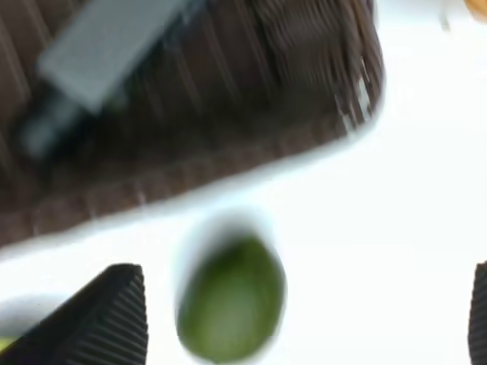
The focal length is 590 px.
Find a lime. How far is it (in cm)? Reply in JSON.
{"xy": [231, 298], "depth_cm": 30.9}
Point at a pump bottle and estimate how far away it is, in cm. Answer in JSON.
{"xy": [124, 12], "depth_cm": 26.1}
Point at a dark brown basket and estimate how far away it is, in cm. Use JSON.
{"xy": [298, 46], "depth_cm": 30.0}
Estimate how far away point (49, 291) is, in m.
0.337
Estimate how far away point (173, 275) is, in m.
0.345
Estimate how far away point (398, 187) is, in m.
0.356
